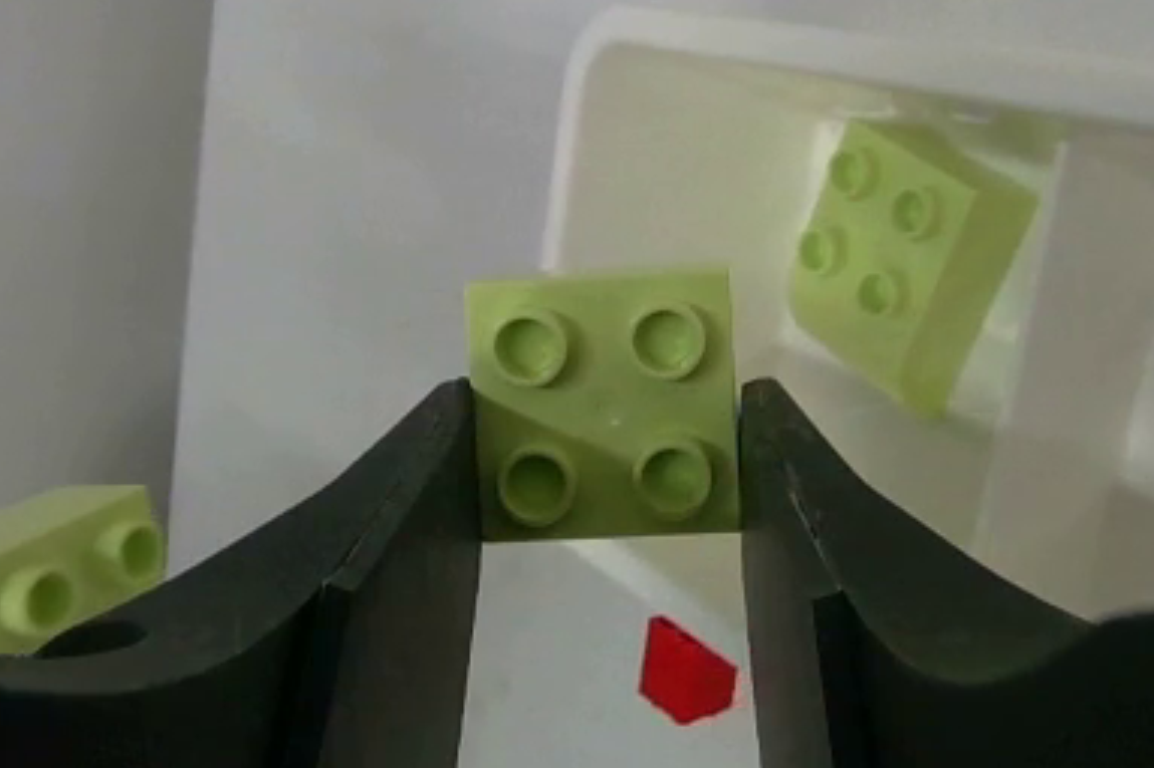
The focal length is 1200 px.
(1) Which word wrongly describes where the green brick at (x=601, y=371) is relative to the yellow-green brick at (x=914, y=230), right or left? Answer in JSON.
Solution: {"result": "right"}
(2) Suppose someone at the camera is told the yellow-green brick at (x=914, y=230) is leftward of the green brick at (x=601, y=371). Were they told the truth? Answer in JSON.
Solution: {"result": "no"}
